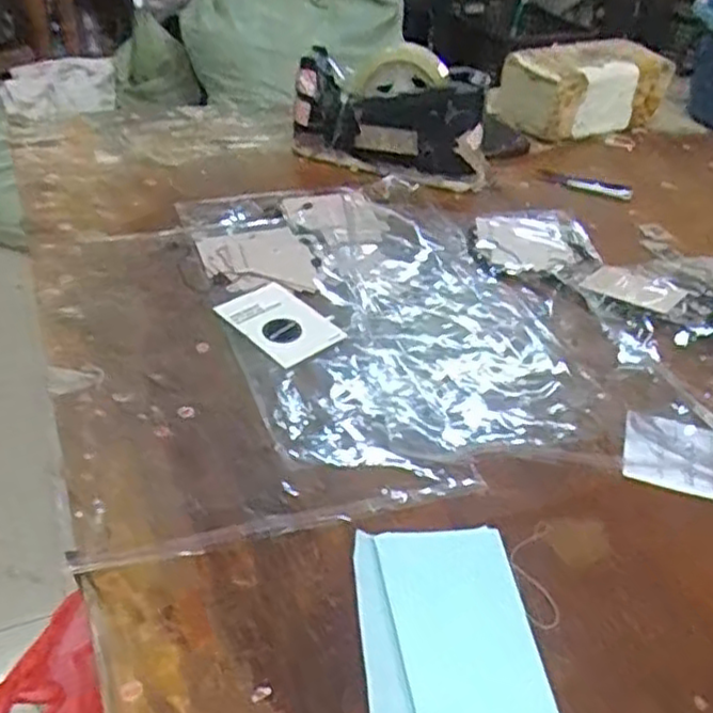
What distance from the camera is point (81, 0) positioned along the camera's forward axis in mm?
2163

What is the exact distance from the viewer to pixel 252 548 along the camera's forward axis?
43.2cm

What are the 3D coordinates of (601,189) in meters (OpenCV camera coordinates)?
(0.261, -0.178, 0.815)

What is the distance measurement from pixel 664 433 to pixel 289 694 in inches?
12.31

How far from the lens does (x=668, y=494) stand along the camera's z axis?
48.6 cm

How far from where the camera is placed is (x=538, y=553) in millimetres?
439

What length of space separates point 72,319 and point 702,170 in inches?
28.70

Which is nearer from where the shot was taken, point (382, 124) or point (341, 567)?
point (341, 567)

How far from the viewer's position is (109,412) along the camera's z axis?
50.7cm

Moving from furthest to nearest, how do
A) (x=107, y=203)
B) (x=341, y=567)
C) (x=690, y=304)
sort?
1. (x=107, y=203)
2. (x=690, y=304)
3. (x=341, y=567)

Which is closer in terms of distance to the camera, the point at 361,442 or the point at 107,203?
the point at 361,442

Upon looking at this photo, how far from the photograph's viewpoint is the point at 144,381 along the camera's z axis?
0.536 metres

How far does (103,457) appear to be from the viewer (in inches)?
18.78

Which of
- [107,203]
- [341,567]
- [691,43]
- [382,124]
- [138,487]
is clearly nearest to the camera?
[341,567]

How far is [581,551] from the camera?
17.41 inches

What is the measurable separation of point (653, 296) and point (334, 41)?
1507 mm

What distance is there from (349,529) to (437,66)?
53.3 centimetres

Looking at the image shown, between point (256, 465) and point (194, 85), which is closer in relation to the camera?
point (256, 465)

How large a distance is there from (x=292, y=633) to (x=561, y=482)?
0.641 feet

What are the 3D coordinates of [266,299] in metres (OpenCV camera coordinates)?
(-0.072, -0.045, 0.618)

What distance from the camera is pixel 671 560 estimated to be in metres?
0.443

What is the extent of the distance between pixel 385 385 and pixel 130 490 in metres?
0.182

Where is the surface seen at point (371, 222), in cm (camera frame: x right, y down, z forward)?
(1.5, -12.4, 72.1)
